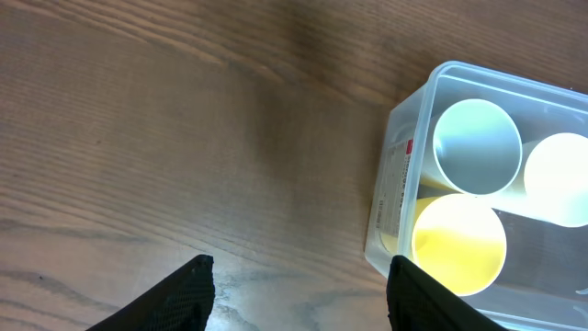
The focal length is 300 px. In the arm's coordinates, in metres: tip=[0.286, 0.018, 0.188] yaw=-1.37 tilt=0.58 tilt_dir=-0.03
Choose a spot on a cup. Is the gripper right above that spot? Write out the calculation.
Cup: at (472, 156)
Going straight down, the gripper lands at: (263, 221)
Offset right in the image ≈ 0.177 m
Offset up in the image ≈ 0.061 m
Image right, in the arm's axes = (cos(yaw), sin(yaw)) = (cos(-1.37), sin(-1.37)) = (0.199, -0.980)
Image up, in the arm's axes = (-sin(yaw), cos(yaw)) = (0.980, 0.199)
Move = offset right × image right + offset up × image up = 0.177 × (0.199, -0.980) + 0.061 × (0.980, 0.199) = (0.095, -0.161) m
New position = tip + move = (0.286, 0.018) + (0.095, -0.161) = (0.381, -0.143) m
Length of the move = √(0.095² + (-0.161)²) = 0.187 m
Lined up (within 0.02 m)? 0.187 ≥ 0.02, so no
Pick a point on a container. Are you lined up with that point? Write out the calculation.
Container: at (534, 299)
Going straight down, the gripper lands at: (263, 221)
Offset right in the image ≈ 0.295 m
Offset up in the image ≈ -0.084 m
Image right, in the arm's axes = (cos(yaw), sin(yaw)) = (cos(-1.37), sin(-1.37)) = (0.199, -0.980)
Image up, in the arm's axes = (-sin(yaw), cos(yaw)) = (0.980, 0.199)
Move = offset right × image right + offset up × image up = 0.295 × (0.199, -0.980) + (-0.084) × (0.980, 0.199) = (-0.024, -0.306) m
New position = tip + move = (0.286, 0.018) + (-0.024, -0.306) = (0.262, -0.288) m
Length of the move = √((-0.024)² + (-0.306)²) = 0.307 m
Lined up (within 0.02 m)? 0.307 ≥ 0.02, so no
